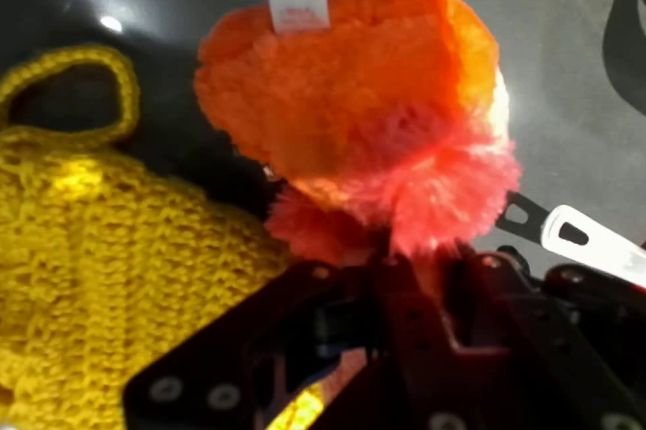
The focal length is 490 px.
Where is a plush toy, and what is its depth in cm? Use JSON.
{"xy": [355, 103], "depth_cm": 12.6}
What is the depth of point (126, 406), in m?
0.08
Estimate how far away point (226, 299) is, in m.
0.19
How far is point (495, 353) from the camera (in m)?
0.10
